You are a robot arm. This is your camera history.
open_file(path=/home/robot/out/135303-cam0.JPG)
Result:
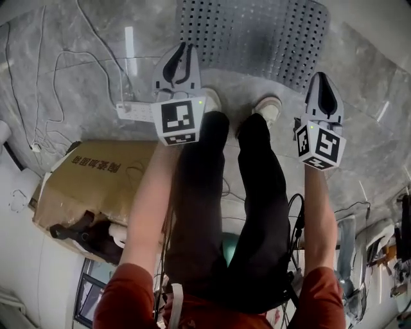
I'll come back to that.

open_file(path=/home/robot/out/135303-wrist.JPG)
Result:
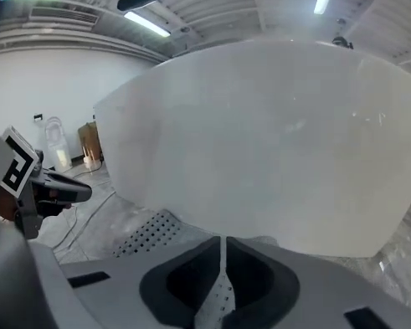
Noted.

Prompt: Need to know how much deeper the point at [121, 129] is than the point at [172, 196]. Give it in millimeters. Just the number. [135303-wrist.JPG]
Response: 86

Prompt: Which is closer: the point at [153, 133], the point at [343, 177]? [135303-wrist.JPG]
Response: point at [343, 177]

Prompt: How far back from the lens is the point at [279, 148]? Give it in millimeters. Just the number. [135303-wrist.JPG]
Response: 272

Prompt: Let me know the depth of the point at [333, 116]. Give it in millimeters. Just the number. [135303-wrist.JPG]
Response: 197

